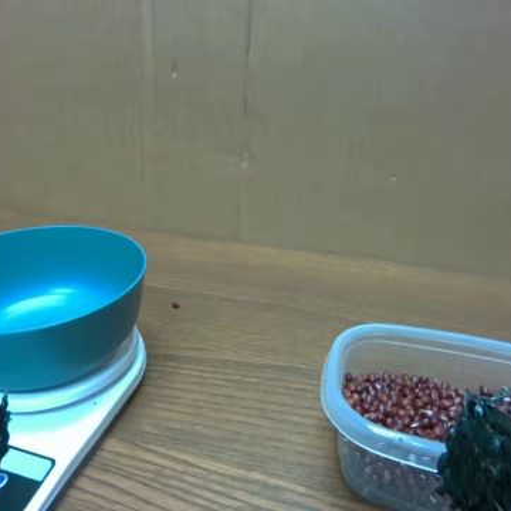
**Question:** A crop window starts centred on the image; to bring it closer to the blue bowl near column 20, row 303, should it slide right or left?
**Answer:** Left

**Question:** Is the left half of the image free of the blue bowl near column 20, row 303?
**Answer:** No

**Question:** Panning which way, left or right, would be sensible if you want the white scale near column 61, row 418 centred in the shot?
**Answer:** Left

